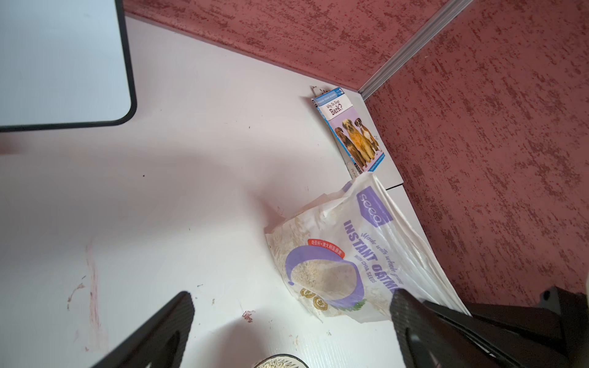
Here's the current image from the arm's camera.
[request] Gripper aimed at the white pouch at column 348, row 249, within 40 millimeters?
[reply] no
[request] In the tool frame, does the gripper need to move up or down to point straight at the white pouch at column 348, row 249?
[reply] down
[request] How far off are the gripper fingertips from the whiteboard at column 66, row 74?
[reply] 256 millimeters
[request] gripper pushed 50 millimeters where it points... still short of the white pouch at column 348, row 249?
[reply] yes
